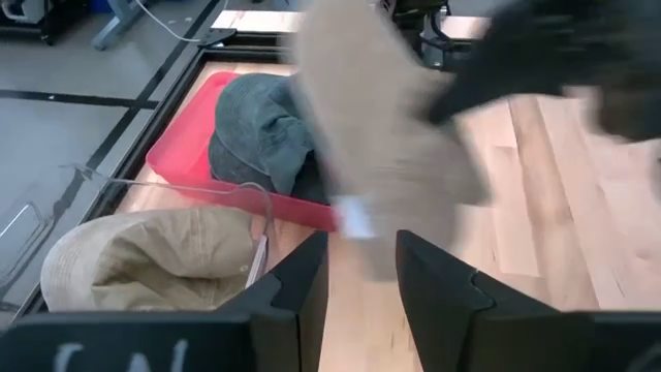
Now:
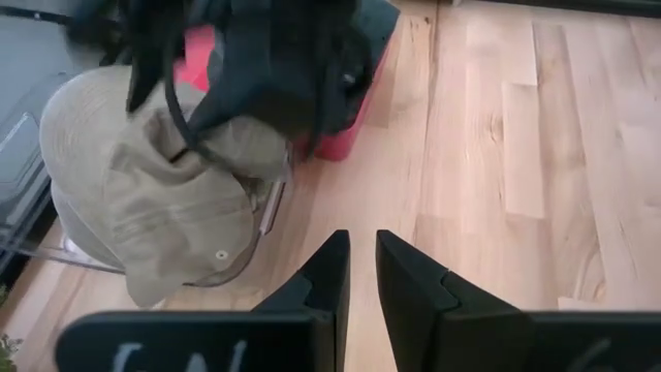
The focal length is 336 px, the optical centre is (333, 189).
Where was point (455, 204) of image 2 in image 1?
hidden
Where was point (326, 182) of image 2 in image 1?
hidden
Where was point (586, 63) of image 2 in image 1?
[559, 124]
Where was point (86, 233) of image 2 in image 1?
hidden
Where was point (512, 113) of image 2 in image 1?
[497, 174]
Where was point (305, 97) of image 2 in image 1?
moved
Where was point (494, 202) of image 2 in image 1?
[488, 263]
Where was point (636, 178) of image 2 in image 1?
[624, 232]
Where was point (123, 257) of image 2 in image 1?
hidden
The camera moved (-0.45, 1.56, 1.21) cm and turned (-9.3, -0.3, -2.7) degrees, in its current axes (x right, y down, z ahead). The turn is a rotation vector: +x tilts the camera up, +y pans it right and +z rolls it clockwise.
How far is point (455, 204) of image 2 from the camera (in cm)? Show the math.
Same point in image 1: hidden, so can't triangulate
Depth ~ 36.6 cm
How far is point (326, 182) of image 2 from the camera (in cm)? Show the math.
Same point in image 1: hidden, so can't triangulate
Depth ~ 38.1 cm
